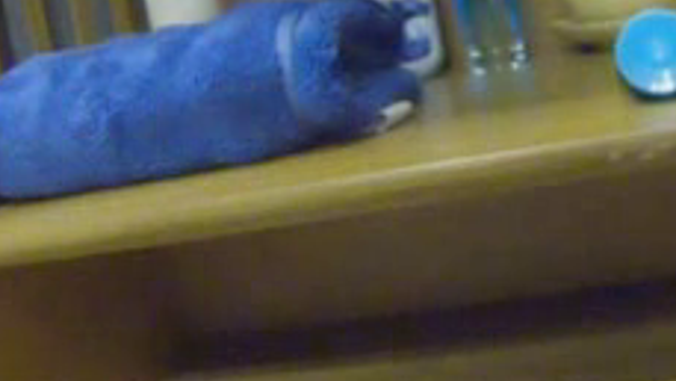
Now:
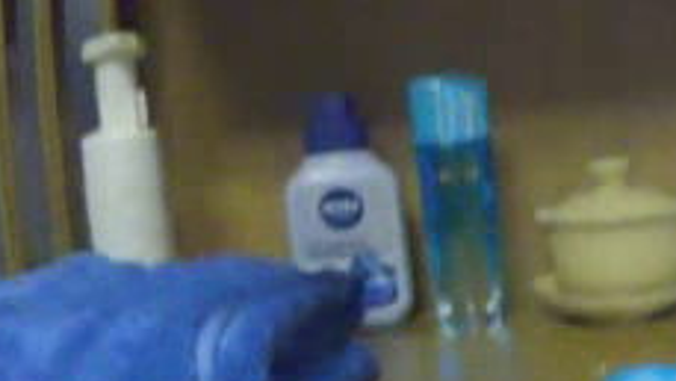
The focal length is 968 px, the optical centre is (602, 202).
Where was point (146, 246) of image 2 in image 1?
[203, 17]
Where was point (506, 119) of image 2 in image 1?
out of view
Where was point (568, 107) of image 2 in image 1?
out of view
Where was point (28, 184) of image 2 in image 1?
out of view
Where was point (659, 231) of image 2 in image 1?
out of view
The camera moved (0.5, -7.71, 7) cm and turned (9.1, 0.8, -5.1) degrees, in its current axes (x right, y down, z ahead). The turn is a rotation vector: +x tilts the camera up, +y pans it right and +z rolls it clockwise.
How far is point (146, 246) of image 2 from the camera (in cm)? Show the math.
Match in image 1: (203, 17)
Lens distortion: too large to triangulate
Depth ≈ 46.1 cm
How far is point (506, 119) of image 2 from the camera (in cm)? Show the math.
Match in image 1: out of view, so can't triangulate
Depth ≈ 56.1 cm
